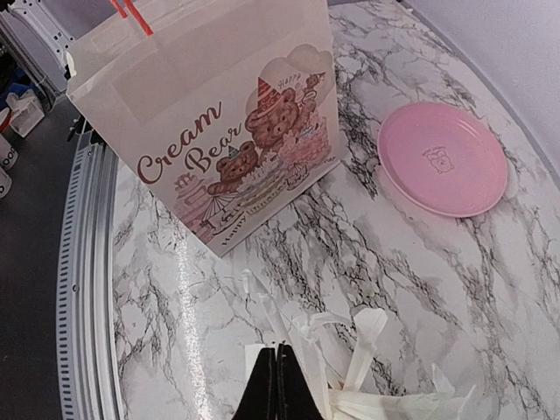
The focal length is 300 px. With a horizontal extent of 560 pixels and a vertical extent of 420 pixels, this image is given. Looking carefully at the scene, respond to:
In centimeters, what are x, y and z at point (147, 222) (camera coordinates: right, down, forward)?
(-18.5, 2.2, 42.0)

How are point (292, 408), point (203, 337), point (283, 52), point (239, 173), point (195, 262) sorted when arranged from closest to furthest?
1. point (292, 408)
2. point (283, 52)
3. point (239, 173)
4. point (203, 337)
5. point (195, 262)

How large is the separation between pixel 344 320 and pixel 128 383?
11.23 inches

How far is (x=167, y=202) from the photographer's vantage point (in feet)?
0.832

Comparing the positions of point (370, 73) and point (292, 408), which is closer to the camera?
point (292, 408)

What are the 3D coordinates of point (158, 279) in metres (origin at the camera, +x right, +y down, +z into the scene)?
(-0.152, 0.095, 0.376)

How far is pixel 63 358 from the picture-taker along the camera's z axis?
0.342 meters

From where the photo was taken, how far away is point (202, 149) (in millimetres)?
239

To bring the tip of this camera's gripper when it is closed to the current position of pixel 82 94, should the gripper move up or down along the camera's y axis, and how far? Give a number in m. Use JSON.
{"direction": "up", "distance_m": 0.119}

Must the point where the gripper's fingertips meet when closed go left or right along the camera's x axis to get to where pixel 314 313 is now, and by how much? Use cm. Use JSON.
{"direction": "right", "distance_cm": 4.6}

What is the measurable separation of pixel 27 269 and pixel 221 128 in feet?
1.616

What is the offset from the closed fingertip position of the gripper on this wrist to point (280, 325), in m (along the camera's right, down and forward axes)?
(0.008, 0.082, 0.232)

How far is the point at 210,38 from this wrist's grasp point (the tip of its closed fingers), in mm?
188

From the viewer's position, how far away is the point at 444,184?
36.5 cm

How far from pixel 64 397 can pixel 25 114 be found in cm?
71.5

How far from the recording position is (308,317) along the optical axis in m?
0.325

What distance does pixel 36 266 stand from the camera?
1.400ft

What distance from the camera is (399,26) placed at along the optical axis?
561 mm

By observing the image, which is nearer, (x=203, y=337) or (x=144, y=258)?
(x=203, y=337)

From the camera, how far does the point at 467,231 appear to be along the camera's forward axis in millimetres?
335

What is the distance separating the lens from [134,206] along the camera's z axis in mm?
438

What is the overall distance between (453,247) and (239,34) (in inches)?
13.18

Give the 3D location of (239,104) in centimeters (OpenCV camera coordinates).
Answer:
(-2.7, -8.3, 23.2)

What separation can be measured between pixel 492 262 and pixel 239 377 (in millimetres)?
340

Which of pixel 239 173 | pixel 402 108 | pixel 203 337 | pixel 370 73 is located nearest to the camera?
pixel 239 173

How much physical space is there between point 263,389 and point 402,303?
293 millimetres
